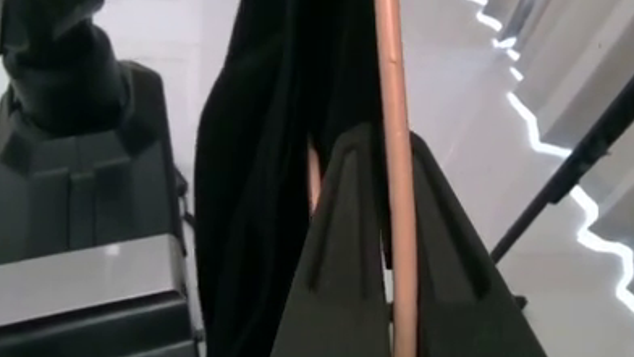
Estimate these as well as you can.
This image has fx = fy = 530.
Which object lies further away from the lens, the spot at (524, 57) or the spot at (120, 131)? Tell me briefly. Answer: The spot at (524, 57) is further.
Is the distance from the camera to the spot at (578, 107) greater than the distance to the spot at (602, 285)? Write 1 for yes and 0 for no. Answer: 1
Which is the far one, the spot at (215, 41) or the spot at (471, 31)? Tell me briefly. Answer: The spot at (471, 31), by depth.
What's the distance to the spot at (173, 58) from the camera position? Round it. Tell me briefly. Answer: I'd estimate 1.5 meters.
